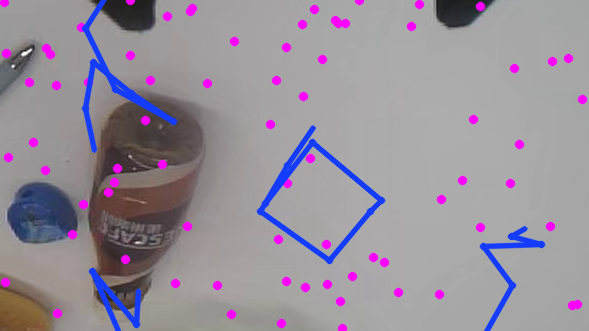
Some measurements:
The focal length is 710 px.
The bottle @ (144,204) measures 2.1 inches across.
